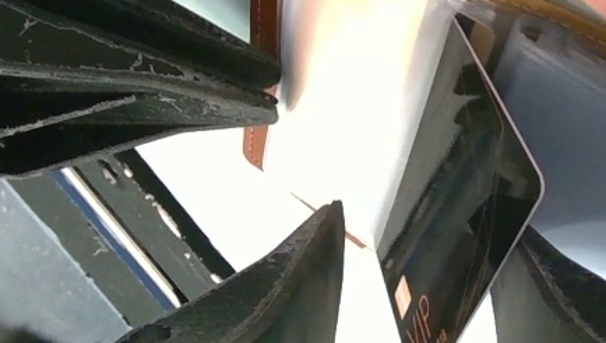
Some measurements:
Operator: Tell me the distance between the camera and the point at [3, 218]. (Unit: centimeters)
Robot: 42.3 centimetres.
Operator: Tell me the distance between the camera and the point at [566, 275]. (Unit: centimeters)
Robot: 9.2 centimetres.
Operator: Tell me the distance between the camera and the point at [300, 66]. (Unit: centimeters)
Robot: 17.7 centimetres.
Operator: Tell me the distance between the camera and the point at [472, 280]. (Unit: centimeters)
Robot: 12.3 centimetres.
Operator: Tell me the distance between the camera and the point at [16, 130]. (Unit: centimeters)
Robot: 16.6 centimetres.
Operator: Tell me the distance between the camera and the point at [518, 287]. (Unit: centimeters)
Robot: 10.7 centimetres.
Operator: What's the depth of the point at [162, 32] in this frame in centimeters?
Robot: 16.2 centimetres.
